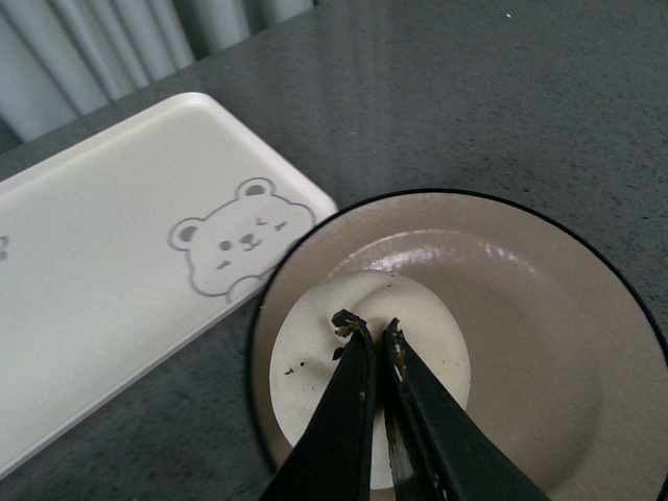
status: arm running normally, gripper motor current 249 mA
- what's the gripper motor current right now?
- the gripper motor current is 249 mA.
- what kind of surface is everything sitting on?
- a dark grey speckled surface
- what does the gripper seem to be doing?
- picking up or placing a round pale item
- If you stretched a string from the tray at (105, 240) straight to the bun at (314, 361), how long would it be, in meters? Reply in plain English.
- 0.320 metres
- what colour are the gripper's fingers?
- mostly black
